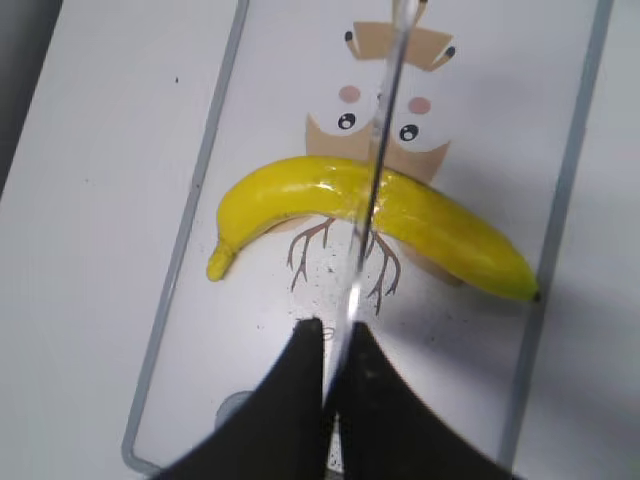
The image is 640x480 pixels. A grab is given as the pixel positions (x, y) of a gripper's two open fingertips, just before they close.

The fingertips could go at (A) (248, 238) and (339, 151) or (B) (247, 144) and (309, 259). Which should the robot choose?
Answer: B

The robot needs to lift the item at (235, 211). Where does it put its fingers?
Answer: [[262, 158], [294, 241]]

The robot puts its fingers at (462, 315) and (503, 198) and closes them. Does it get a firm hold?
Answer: Yes

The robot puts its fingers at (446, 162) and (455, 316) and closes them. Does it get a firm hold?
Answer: Yes

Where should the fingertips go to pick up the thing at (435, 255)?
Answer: [[423, 280], [473, 195]]

